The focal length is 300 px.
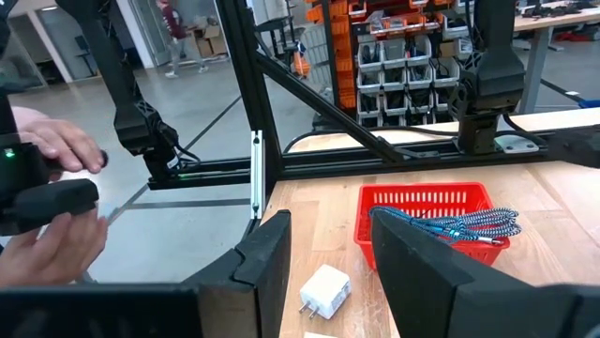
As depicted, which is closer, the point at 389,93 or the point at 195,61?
the point at 389,93

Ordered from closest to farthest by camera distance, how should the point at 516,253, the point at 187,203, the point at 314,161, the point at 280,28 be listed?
the point at 516,253 → the point at 314,161 → the point at 187,203 → the point at 280,28

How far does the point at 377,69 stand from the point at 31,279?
1.983 m

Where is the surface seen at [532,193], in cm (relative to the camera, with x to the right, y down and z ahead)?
(32.8, 3.3, 42.8)

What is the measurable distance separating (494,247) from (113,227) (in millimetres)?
2263

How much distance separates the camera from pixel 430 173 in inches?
20.22

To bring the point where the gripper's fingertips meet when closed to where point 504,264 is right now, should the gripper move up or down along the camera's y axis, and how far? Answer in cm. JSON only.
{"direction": "down", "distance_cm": 8.6}

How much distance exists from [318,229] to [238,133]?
8.463 ft

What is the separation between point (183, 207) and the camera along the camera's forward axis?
2.070 metres

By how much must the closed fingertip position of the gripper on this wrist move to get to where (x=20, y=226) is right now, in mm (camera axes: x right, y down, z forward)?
(-225, 24, 122)

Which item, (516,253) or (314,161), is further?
(314,161)

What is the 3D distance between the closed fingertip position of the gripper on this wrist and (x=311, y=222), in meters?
0.362

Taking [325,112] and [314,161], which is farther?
[314,161]

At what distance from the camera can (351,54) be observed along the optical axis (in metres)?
2.200

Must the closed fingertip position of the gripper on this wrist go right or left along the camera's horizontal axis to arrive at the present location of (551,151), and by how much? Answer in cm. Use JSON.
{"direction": "right", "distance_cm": 17.2}

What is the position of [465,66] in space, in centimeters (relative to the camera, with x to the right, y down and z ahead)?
(25.2, -16.0, 46.6)

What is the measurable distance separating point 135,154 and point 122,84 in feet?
0.428

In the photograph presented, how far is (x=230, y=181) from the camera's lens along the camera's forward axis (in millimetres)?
603

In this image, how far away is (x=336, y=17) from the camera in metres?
2.146

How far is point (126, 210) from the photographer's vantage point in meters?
2.171

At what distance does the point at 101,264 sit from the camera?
172.4 centimetres

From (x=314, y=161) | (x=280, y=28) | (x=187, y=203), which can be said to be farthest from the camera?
(x=280, y=28)

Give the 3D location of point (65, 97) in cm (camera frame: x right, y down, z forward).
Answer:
(-416.9, -129.9, 535.8)

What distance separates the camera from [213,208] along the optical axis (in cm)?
201.5

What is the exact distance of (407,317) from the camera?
0.256 ft

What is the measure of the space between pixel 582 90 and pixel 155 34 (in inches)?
228.28

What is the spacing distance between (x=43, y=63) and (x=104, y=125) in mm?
2532
